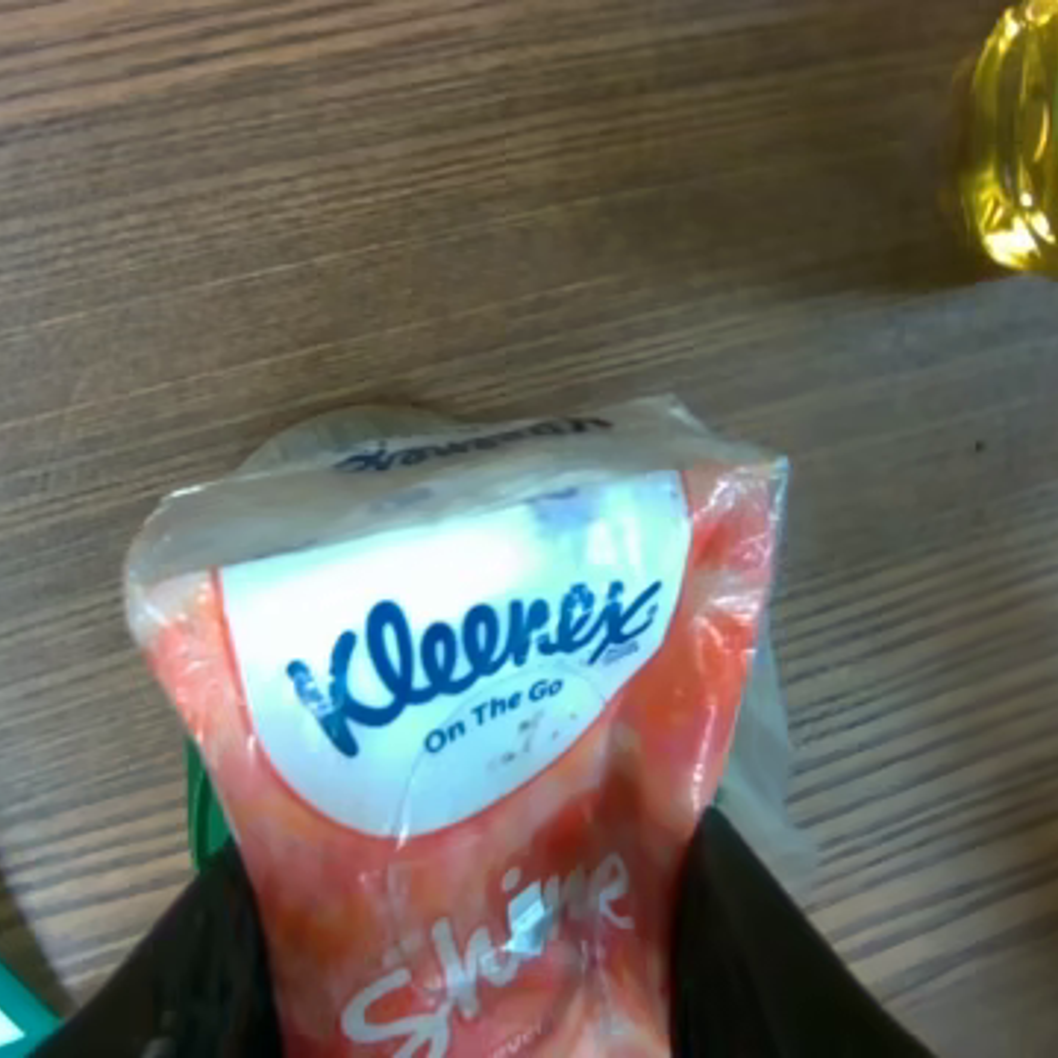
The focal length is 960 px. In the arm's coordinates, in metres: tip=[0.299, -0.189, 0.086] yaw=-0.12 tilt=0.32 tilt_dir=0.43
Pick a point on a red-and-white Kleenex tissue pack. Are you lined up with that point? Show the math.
Red-and-white Kleenex tissue pack: at (477, 677)
Spot straight below the gripper: (497, 869)
Offset right in the picture ≈ -0.006 m
Offset up in the picture ≈ 0.028 m
Picture right, in the arm's axes = (cos(yaw), sin(yaw)) = (cos(-0.12), sin(-0.12)) = (0.993, -0.120)
Picture up, in the arm's axes = (-sin(yaw), cos(yaw)) = (0.120, 0.993)
Move = offset right × picture right + offset up × picture up = -0.006 × (0.993, -0.120) + 0.028 × (0.120, 0.993) = (-0.003, 0.029) m
New position = tip + move = (0.299, -0.189) + (-0.003, 0.029) = (0.296, -0.160) m
Length of the move = √((-0.003)² + 0.029²) = 0.029 m
Lined up (within 0.02 m)? 0.029 ≥ 0.02, so no
